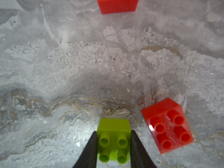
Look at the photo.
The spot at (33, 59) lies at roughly 10 cm from the camera.
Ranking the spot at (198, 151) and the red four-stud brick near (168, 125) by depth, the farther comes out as the spot at (198, 151).
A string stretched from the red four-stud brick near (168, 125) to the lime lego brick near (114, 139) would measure 5 cm.
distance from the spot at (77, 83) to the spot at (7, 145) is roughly 12 cm
